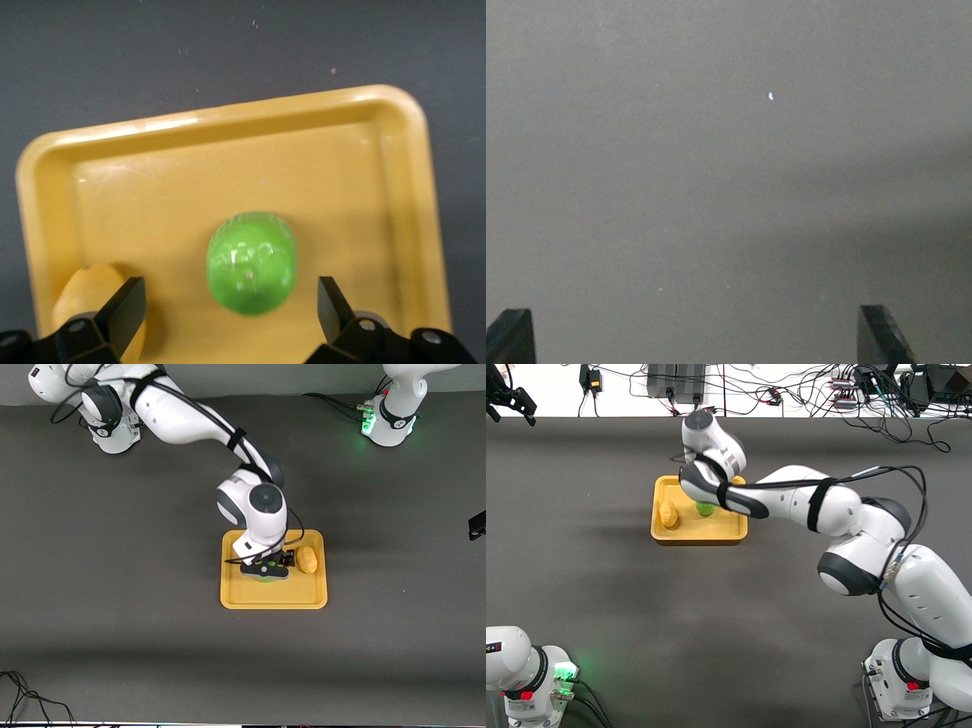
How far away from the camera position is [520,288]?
568 mm

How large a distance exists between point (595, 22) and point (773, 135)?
0.196 meters

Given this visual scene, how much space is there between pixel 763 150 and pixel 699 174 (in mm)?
66

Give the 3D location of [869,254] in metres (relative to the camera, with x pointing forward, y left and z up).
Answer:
(0.545, -0.136, -0.069)

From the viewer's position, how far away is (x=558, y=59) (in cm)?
51.5

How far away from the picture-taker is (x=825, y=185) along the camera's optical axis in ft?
1.745

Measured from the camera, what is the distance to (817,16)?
0.496 meters

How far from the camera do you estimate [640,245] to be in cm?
55.3

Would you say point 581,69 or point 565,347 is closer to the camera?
point 581,69

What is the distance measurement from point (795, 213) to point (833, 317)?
0.113 meters

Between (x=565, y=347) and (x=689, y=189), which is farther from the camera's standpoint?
(x=565, y=347)

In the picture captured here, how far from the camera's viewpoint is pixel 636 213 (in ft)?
1.790

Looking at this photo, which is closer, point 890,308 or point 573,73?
point 573,73

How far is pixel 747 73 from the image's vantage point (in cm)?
51.1

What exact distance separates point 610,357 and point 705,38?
33.5 centimetres

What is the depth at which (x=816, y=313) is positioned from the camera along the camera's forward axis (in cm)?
56.1

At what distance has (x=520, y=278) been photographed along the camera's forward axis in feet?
1.857

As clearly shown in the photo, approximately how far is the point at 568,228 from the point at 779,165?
215mm

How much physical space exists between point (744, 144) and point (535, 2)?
0.773 feet

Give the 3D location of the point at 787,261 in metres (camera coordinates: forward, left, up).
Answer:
(0.551, -0.057, -0.077)

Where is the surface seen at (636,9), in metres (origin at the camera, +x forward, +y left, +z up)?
(0.501, 0.085, 0.159)
